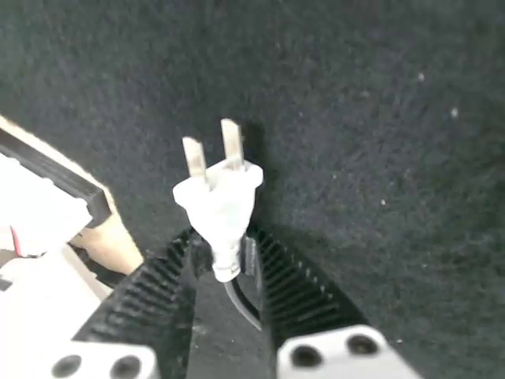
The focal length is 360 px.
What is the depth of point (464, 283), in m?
0.108
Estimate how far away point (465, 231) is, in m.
0.099
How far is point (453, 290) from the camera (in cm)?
11.0
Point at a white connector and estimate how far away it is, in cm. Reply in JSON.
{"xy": [216, 195], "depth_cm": 10.4}
